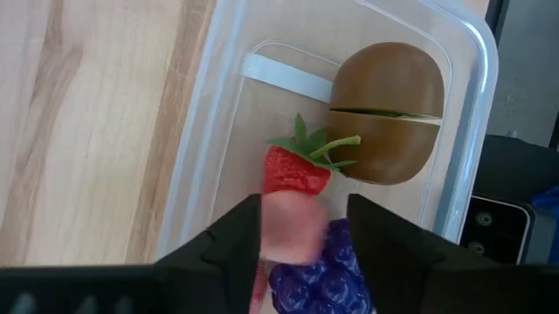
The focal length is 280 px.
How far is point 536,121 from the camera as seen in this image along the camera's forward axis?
1.364m

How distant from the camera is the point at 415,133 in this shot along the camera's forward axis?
0.402 ft

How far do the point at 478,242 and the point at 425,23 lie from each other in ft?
0.440

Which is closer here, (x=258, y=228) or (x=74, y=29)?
(x=258, y=228)

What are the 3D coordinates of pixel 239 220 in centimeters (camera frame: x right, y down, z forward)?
(-1.2, 1.7, 8.1)

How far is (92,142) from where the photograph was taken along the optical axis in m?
0.123

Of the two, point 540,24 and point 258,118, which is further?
point 540,24

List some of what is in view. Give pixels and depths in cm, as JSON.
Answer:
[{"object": "pink berry", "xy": [292, 228], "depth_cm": 11.8}]

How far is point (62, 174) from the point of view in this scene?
0.120 meters

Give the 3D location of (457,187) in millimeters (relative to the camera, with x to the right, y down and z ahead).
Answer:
(115, 18, 184)

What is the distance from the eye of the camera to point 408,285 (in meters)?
0.065

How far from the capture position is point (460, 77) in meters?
0.185

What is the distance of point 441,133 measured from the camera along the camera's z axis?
18.6 centimetres

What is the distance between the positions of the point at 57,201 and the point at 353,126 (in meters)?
0.133

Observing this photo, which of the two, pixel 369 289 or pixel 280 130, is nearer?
pixel 369 289

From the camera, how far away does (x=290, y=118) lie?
0.150 meters

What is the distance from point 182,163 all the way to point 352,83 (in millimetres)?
88

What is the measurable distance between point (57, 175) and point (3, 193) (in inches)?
0.77
